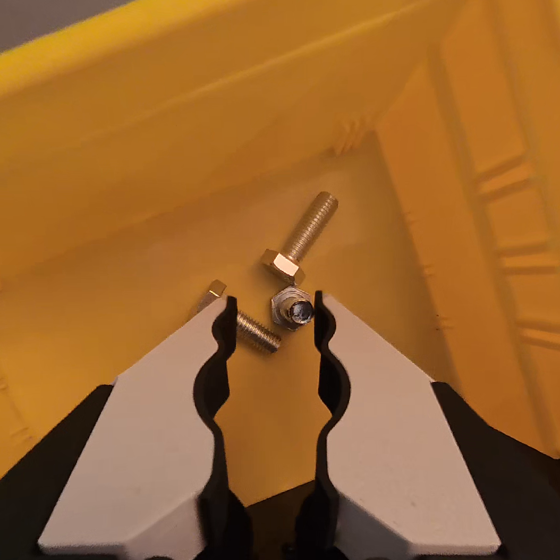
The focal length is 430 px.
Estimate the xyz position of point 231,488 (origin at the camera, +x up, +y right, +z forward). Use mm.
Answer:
(-94, -22, 179)

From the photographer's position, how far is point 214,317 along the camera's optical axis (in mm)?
117

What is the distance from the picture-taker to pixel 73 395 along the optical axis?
177 mm

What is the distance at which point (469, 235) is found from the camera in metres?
0.147

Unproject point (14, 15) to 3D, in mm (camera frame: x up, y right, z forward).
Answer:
(99, -103, 181)

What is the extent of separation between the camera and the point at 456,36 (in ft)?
0.412

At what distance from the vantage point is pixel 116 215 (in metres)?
0.161

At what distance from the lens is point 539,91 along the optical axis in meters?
0.105

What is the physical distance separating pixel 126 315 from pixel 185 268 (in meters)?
0.032

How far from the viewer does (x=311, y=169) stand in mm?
184

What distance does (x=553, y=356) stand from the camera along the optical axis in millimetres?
126

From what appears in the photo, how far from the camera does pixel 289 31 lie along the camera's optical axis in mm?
100

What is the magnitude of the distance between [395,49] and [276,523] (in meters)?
0.168

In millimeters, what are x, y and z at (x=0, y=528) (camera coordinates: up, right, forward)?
(-39, -43, 61)
